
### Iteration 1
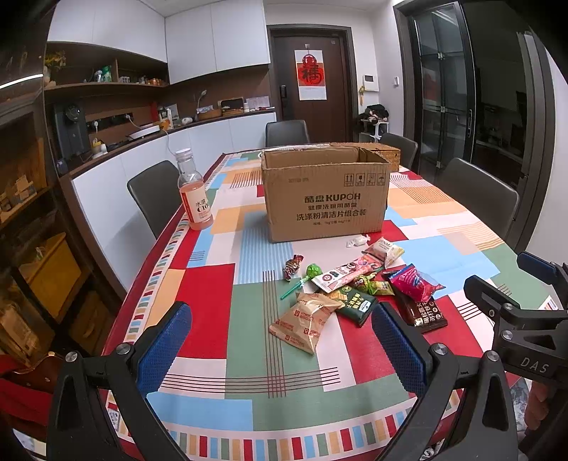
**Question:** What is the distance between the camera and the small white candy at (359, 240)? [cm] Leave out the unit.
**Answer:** 39.5

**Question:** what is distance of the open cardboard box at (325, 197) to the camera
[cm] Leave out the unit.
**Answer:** 37.2

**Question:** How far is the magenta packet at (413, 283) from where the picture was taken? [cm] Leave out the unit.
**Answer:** 25.3


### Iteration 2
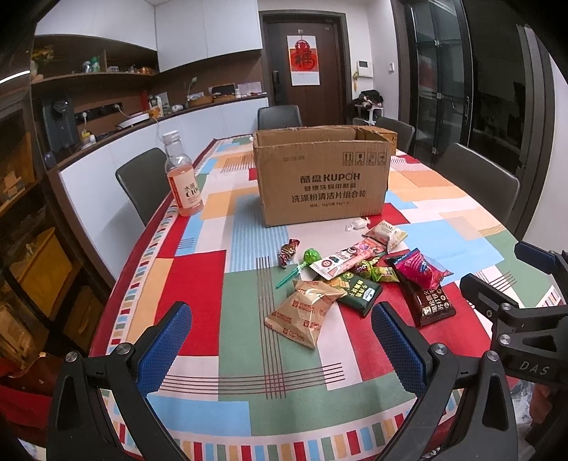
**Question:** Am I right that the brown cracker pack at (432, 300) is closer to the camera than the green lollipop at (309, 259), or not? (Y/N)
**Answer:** Y.

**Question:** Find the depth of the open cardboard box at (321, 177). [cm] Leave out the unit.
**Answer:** 33.9

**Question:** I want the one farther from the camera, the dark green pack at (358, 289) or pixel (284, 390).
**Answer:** dark green pack at (358, 289)


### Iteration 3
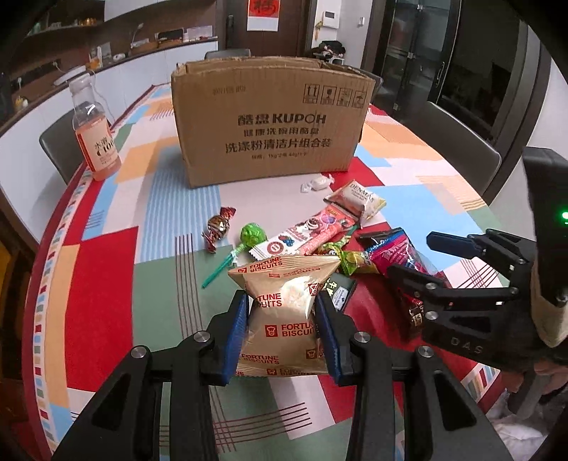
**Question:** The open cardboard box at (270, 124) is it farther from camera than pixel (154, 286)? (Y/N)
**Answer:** Y.

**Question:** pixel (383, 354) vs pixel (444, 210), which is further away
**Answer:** pixel (444, 210)

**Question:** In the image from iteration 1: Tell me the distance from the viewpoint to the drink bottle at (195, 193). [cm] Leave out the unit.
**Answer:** 46.3

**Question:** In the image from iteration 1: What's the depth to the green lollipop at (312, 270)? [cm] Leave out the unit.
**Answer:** 32.6


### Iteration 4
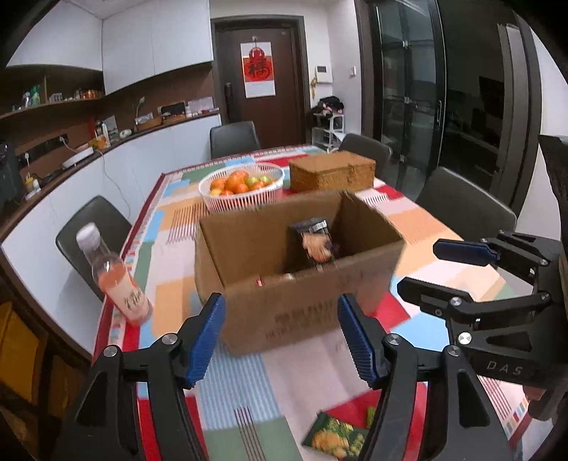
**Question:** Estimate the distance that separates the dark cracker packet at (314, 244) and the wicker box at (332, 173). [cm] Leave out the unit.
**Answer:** 32.4

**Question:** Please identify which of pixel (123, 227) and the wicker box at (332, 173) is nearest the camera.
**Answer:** wicker box at (332, 173)

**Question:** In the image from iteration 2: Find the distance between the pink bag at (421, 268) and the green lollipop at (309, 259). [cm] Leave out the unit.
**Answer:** 15.4

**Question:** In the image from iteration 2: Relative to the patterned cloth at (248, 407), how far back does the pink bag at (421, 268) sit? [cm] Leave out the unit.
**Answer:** 6.4

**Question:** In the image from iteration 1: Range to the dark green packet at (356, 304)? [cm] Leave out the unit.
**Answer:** 27.4

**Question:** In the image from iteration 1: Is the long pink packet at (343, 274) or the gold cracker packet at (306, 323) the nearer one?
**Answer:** gold cracker packet

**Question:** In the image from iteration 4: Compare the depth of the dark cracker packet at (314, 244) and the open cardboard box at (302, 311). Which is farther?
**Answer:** dark cracker packet

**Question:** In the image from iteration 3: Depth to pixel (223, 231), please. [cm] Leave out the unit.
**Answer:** 21.1

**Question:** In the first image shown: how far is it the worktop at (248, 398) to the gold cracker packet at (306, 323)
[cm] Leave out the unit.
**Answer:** 11.2

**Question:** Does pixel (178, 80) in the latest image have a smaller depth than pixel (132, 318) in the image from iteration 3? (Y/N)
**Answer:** N.

